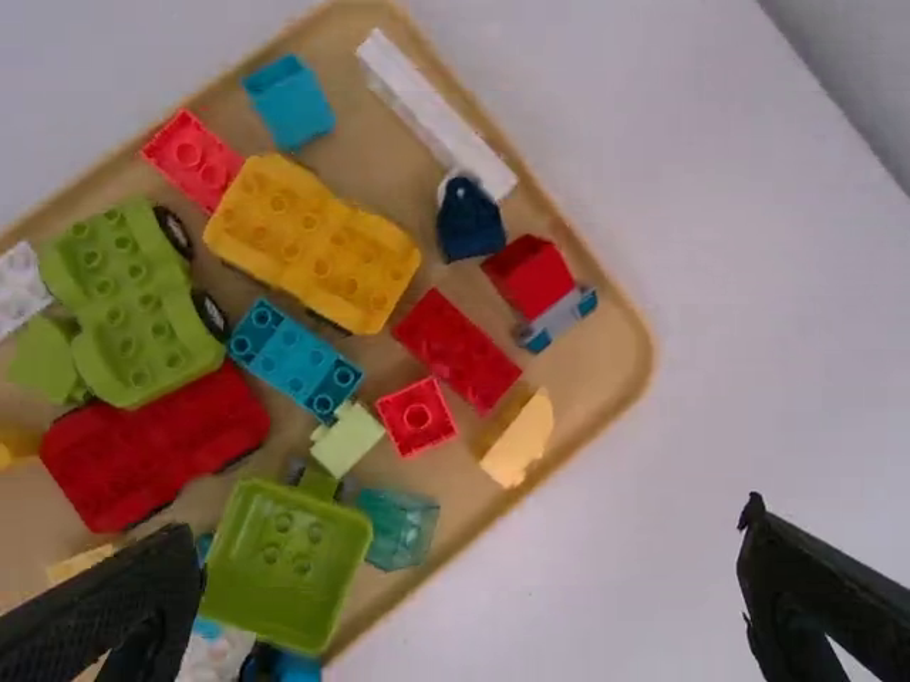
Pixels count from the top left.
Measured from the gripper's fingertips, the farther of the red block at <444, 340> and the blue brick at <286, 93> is the blue brick.
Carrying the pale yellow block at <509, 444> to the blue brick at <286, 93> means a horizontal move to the left in the frame.
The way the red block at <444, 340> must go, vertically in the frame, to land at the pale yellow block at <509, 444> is down.
